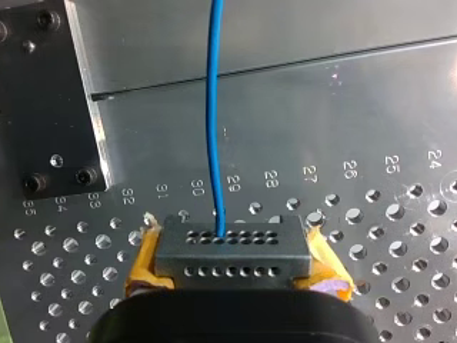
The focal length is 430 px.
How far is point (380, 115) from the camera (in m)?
0.210
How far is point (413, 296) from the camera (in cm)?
22.9
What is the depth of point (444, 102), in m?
0.204
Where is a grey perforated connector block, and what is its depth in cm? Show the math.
Position in the image: (259, 257)
Edges: (156, 252), (309, 252)
Size in the image = 309 - 156 = 153 px
Physical size ~ 4.0 cm
Depth = focal length * physical size / size in the image = 430 * 4.0 / 153 = 11.2 cm
